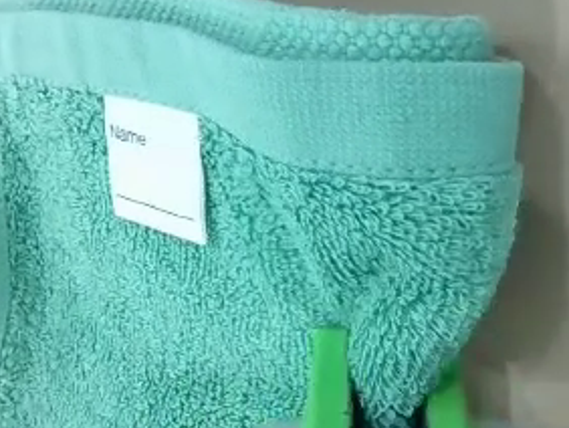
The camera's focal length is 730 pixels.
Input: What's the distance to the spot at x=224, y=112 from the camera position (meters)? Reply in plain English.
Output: The spot at x=224, y=112 appears at a camera distance of 0.137 m.
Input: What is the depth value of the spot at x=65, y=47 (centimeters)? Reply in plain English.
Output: From the viewpoint of this photo, the spot at x=65, y=47 is 16.0 cm away.
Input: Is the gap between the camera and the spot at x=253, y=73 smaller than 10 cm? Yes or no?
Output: no
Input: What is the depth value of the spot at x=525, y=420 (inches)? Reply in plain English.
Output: Relative to the camera, the spot at x=525, y=420 sits at a depth of 6.1 in.
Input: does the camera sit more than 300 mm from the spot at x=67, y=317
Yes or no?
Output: no
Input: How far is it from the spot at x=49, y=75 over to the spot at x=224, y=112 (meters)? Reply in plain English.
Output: Measured point to point, the spot at x=49, y=75 and the spot at x=224, y=112 are 0.057 m apart.
